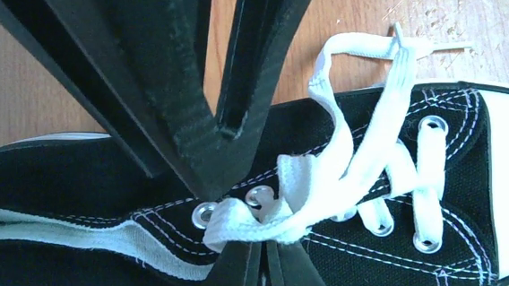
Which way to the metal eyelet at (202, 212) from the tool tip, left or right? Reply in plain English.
Measured against the claw, the metal eyelet at (202, 212) lies left.
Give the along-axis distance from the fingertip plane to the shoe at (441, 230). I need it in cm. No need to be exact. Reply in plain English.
To be level with the shoe at (441, 230), the gripper must still advance 2 centimeters.
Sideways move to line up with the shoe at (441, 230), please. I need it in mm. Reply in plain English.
For the fingers to line up with the shoe at (441, 230), the hand should shift 61 millimeters to the right.
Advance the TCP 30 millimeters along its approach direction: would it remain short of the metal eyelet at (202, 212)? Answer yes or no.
no
